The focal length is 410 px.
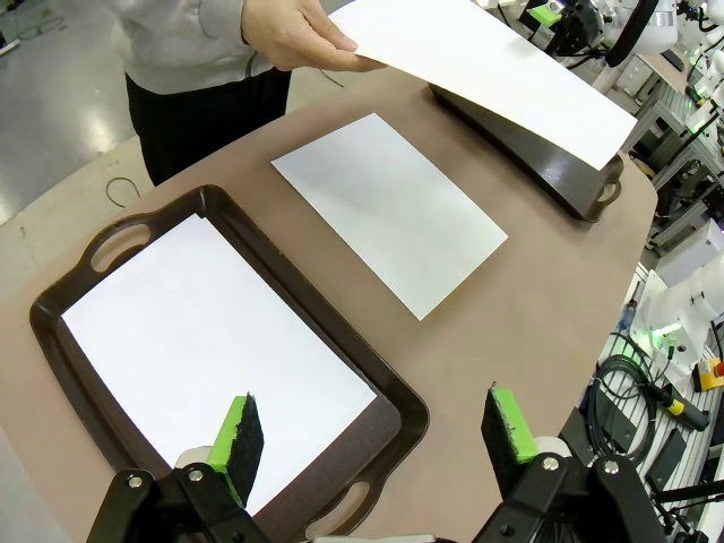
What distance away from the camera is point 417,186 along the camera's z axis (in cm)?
58.7

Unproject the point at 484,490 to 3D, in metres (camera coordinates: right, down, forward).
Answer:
(0.142, 0.246, 0.408)

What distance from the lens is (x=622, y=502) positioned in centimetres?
7.0

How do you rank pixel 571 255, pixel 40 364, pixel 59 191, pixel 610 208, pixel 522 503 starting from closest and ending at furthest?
pixel 522 503
pixel 40 364
pixel 571 255
pixel 610 208
pixel 59 191

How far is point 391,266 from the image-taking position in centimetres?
51.4

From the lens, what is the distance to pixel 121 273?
0.423 meters

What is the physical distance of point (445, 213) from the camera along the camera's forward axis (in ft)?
1.886

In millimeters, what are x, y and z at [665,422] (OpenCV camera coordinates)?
(656, 316, 661)

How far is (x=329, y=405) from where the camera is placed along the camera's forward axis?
41.4cm

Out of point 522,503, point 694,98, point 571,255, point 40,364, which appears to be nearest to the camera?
point 522,503

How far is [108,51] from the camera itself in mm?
1845

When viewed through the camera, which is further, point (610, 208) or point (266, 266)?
point (610, 208)

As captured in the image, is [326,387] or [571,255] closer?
[326,387]

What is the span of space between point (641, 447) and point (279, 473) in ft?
2.266

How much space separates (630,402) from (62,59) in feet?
9.894

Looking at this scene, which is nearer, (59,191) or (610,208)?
(610,208)

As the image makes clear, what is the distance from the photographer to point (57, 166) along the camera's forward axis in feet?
4.680

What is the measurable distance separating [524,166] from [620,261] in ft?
0.804

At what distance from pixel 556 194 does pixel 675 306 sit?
0.393 m

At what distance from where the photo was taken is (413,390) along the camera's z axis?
1.370 feet

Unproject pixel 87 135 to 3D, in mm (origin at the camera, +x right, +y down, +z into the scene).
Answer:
(-1275, -654, 1538)

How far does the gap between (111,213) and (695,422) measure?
6.408 feet

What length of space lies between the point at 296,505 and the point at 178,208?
0.363 meters
